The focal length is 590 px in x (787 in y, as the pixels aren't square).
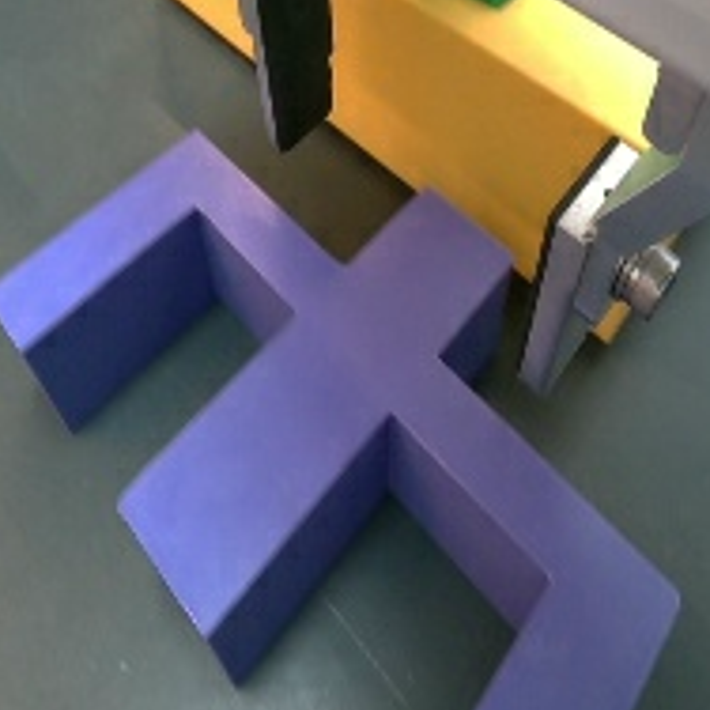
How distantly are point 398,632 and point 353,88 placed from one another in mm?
132

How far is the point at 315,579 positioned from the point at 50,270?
91 mm

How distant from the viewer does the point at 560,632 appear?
11.0 centimetres

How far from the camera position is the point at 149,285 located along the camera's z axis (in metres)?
0.163

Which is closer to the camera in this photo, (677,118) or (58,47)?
(677,118)

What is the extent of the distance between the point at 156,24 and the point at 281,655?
213 millimetres

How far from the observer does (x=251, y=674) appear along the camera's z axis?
0.137 meters

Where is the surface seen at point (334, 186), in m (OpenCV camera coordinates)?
(-0.007, -0.045, 0.209)

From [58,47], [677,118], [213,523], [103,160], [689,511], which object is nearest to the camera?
[677,118]

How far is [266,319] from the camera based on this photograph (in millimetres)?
164

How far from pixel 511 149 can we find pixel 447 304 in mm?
42

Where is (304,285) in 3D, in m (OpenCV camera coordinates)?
(-0.013, -0.013, 0.149)

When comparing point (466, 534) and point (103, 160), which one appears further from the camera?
point (103, 160)

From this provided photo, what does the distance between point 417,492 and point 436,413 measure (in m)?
0.019

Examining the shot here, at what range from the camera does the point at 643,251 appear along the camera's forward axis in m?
0.098

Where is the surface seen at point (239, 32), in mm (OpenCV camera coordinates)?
(-46, -97, 236)

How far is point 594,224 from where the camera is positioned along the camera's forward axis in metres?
0.096

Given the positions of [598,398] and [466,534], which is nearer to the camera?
[466,534]

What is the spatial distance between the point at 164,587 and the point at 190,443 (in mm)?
35

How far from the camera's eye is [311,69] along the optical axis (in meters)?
0.160

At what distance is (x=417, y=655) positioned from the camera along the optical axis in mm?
137

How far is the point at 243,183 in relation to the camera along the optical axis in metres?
0.167

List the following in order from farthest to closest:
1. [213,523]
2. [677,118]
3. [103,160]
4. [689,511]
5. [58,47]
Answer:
1. [58,47]
2. [103,160]
3. [689,511]
4. [213,523]
5. [677,118]
